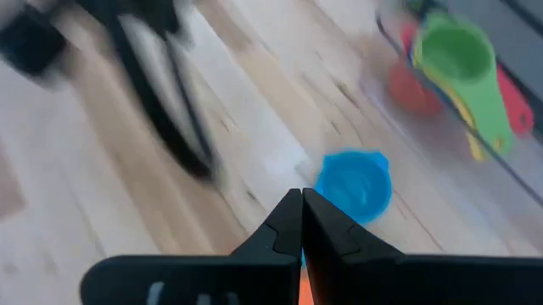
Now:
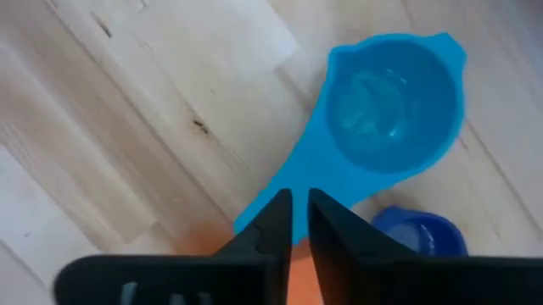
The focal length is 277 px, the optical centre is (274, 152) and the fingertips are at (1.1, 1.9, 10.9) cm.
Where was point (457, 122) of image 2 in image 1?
[389, 194]
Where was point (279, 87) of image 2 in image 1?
[297, 176]
